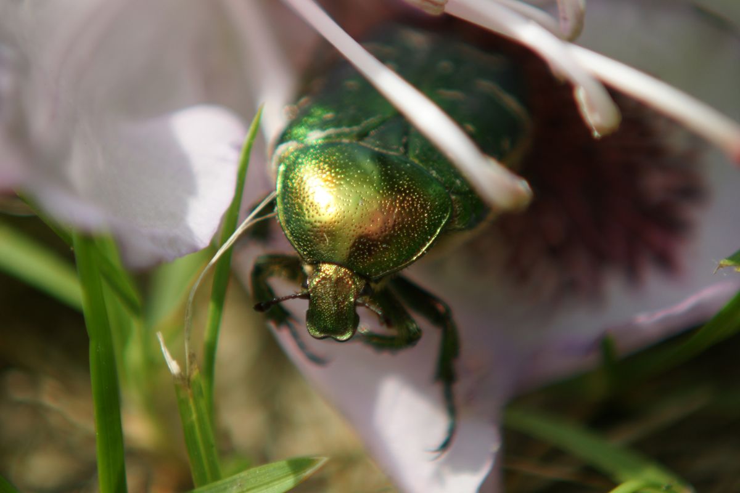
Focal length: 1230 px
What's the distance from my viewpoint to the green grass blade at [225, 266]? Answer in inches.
~2 in.

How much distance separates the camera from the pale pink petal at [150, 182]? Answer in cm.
~5 cm.

